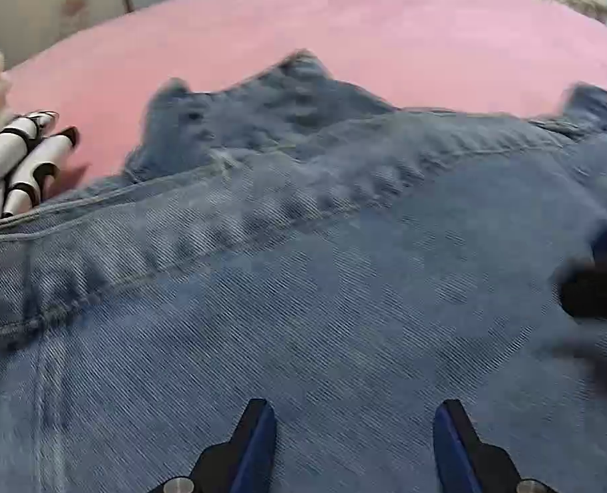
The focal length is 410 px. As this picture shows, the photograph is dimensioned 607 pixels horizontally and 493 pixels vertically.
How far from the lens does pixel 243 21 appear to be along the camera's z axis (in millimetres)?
629

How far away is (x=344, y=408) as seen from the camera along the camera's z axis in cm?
11.8

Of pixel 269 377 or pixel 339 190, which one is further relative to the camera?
pixel 339 190

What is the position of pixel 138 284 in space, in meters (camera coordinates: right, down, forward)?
(-0.066, 0.014, 0.155)

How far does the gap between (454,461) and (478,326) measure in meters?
0.056

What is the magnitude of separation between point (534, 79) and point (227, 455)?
435 millimetres

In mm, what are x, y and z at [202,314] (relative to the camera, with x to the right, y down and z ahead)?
(-37, 24, 144)

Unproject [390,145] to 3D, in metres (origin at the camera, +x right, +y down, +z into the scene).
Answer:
(0.041, -0.050, 0.195)

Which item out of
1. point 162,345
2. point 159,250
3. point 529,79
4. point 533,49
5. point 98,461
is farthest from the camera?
point 533,49

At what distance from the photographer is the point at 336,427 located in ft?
0.373

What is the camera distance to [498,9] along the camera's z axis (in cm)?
57.7

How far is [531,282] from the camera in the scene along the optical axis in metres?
0.141

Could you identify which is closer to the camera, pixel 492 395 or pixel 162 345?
pixel 492 395

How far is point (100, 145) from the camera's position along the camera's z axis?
0.355m

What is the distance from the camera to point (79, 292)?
152 mm

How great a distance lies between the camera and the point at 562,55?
40.9 centimetres

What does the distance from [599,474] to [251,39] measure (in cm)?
58.8

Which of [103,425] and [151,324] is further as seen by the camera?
[151,324]

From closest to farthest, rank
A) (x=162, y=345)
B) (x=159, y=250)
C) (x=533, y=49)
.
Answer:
(x=162, y=345) → (x=159, y=250) → (x=533, y=49)

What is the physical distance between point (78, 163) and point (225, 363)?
1.001 ft

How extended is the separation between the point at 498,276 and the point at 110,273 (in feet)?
0.508

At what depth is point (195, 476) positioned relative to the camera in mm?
80

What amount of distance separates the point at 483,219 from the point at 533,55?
0.387 meters
